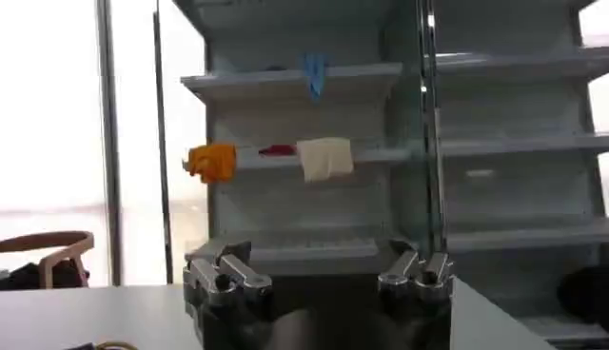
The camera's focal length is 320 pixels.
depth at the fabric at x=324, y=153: 1.2 m
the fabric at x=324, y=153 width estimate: 0.2 m
